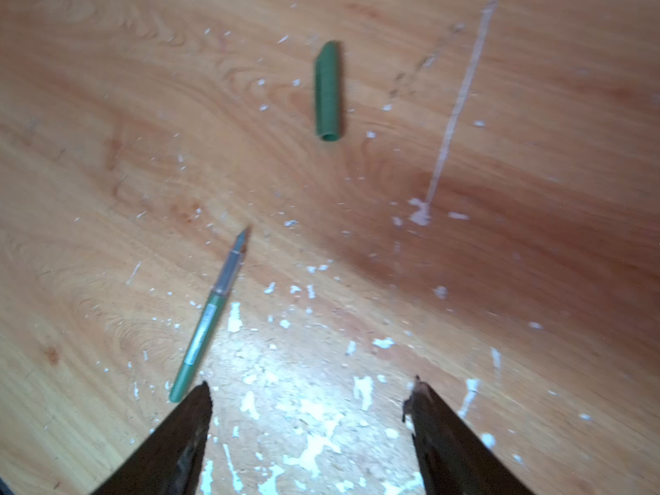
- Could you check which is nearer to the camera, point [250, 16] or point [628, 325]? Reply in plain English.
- Going with point [628, 325].
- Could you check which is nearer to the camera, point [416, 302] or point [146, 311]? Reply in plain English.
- Going with point [416, 302].
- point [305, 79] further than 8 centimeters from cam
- Yes.
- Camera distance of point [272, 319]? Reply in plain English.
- Around 18.9 centimeters.
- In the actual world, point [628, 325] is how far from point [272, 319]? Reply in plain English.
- About 19.7 centimeters, straight-line.
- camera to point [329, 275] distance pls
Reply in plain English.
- It's roughly 18.3 centimeters from the lens.
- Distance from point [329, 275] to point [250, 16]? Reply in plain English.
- The distance is about 18.7 centimeters.
